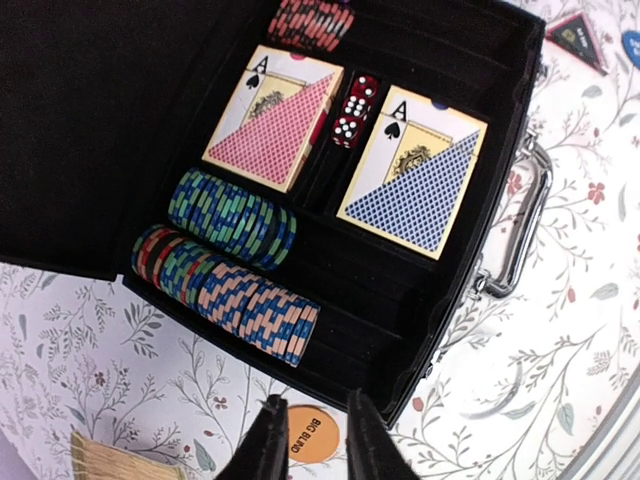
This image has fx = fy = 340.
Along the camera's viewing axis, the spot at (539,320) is 195 mm out.
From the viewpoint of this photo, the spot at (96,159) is 173 mm away.
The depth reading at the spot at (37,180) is 141 mm.
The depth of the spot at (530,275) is 199 mm.
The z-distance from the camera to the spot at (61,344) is 261 mm.
